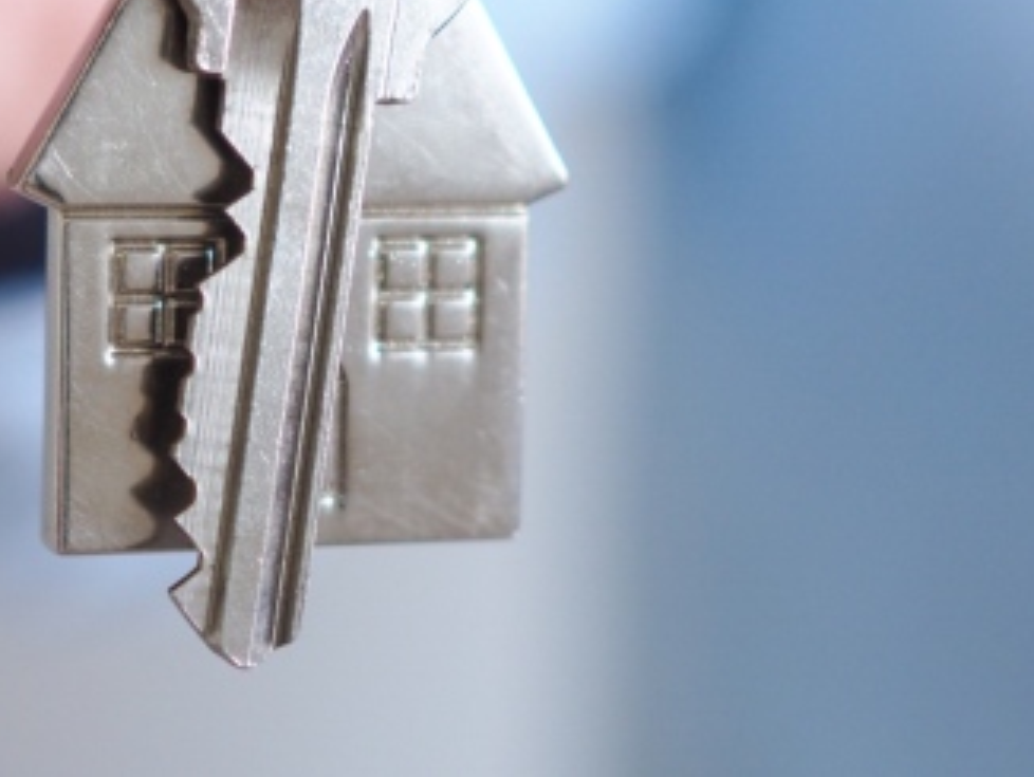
* **the key blade at [274, 321] width:** 0.3 inches
* **object length the key blade at [274, 321]:** 1.3 inches
* **straight-line distance the house-shaped keychain at [394, 318] to the key blade at [274, 321]:** 0.4 inches
